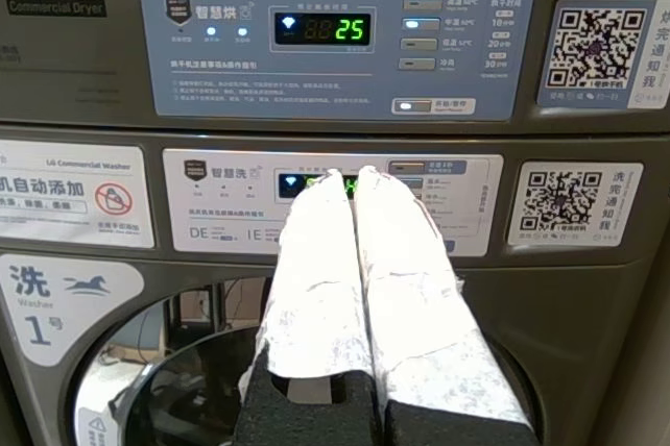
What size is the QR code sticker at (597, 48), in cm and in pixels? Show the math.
Physical size ≈ 6.4 cm
Opposite edges: (552, 48), (637, 49)
Size in the image = sqrt((637 - 552)^2 + (49 - 48)^2) = 85 px
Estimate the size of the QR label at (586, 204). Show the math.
Physical size ≈ 10.3 cm
Opposite edges: (516, 204), (632, 204)
Size in the image = 632 - 516 = 116 px
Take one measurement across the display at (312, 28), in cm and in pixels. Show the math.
Physical size ≈ 7.0 cm
Opposite edges: (273, 28), (369, 29)
Size in the image = sqrt((369 - 273)^2 + (29 - 28)^2) = 96 px
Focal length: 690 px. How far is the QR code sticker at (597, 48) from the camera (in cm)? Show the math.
Depth = focal length * physical size / size in the image = 690 * 6.4 / 85 = 52.0 cm
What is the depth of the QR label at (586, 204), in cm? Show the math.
Depth = focal length * physical size / size in the image = 690 * 10.3 / 116 = 61.3 cm
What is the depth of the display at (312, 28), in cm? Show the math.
Depth = focal length * physical size / size in the image = 690 * 7.0 / 96 = 50.3 cm
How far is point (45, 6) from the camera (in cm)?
50.8
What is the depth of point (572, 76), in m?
0.528
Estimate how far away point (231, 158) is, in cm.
56.9
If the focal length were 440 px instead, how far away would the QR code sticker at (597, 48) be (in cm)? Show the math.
Depth = focal length * physical size / size in the image = 440 * 6.4 / 85 = 33.1 cm
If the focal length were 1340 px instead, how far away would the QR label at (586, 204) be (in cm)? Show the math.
Depth = focal length * physical size / size in the image = 1340 * 10.3 / 116 = 119.0 cm
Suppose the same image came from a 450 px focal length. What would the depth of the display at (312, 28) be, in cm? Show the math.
Depth = focal length * physical size / size in the image = 450 * 7.0 / 96 = 32.8 cm
